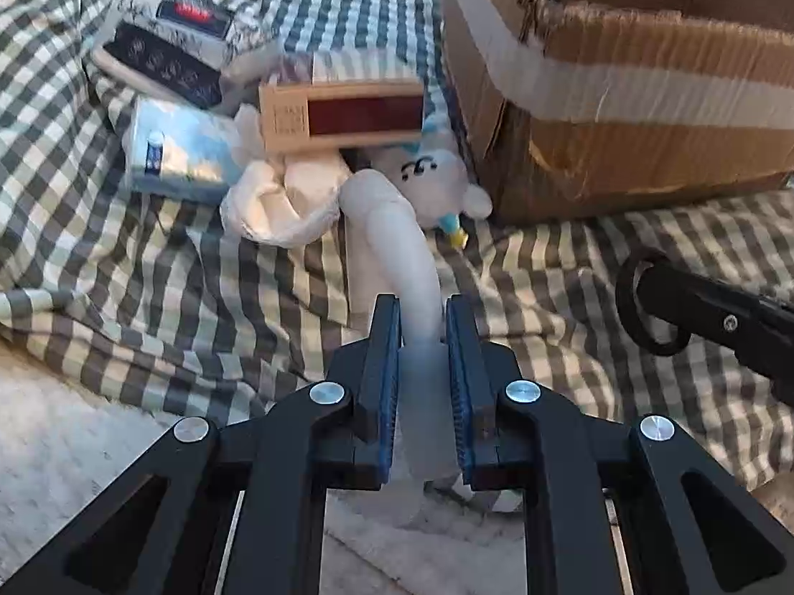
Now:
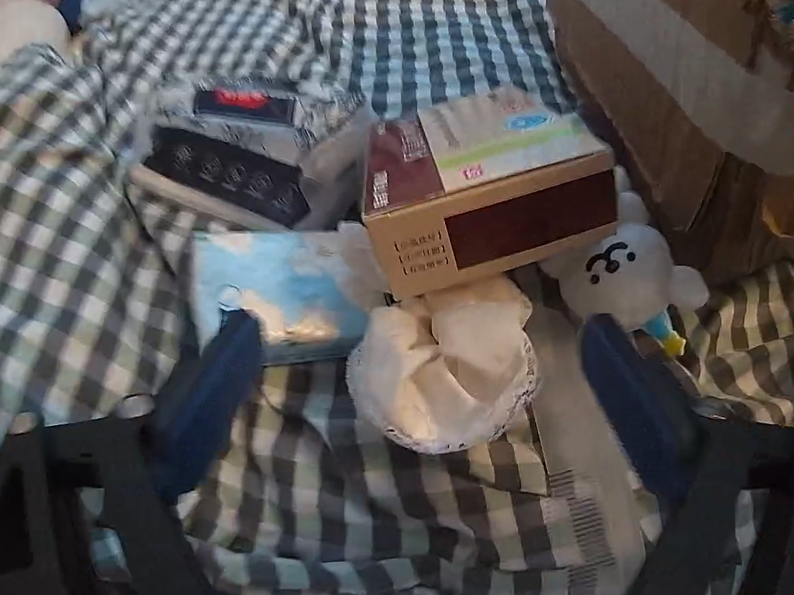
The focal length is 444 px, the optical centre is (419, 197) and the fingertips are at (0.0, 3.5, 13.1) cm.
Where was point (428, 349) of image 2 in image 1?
[277, 185]
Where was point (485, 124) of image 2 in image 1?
[354, 62]
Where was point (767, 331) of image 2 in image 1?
[551, 264]
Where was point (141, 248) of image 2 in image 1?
[88, 108]
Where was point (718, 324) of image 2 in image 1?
[506, 245]
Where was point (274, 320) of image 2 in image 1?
[182, 160]
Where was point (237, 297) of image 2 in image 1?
[161, 138]
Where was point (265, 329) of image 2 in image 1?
[174, 164]
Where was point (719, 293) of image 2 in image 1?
[513, 226]
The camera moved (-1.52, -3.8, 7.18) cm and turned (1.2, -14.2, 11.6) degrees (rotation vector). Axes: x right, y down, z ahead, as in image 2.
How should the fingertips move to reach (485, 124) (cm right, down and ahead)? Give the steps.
Same point in image 1: (354, 62)
Lens distortion: too large to triangulate
Depth by eye ~ 15.7 cm
Right of the camera = (x - centre x) * depth / focal length = (485 - 419) * 15.7 / 444 = 2.3 cm
Down from the camera = (y - centre y) * depth / focal length = (124 - 197) * 15.7 / 444 = -2.6 cm
Offset = (right, down, depth) - fingertips = (2.3, -2.6, 15.7) - (0.0, 3.5, 13.1) = (2.3, -6.1, 2.6) cm
Between the fingers? no
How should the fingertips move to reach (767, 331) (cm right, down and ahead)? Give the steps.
Same point in image 1: (551, 264)
Lens distortion: too large to triangulate
Depth by eye ~ 14.7 cm
Right of the camera ~ 15.7 cm
Down from the camera ~ 6.1 cm
Offset = (right, down, depth) - fingertips = (15.7, 6.1, 14.7) - (0.0, 3.5, 13.1) = (15.7, 2.6, 1.6) cm
Between the fingers? no
